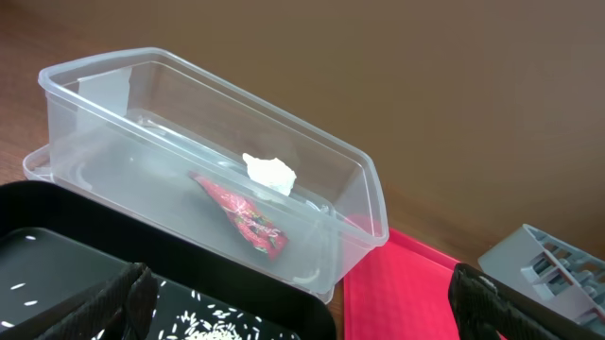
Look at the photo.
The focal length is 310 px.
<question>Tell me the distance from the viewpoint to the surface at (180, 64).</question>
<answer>38.1 cm.</answer>
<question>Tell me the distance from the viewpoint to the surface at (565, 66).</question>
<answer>53.4 cm.</answer>
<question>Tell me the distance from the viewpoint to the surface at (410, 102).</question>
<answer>57.9 cm.</answer>
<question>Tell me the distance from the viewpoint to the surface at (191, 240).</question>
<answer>28.4 cm.</answer>
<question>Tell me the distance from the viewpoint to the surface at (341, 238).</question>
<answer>26.5 cm.</answer>
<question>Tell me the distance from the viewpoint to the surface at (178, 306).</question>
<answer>24.1 cm.</answer>
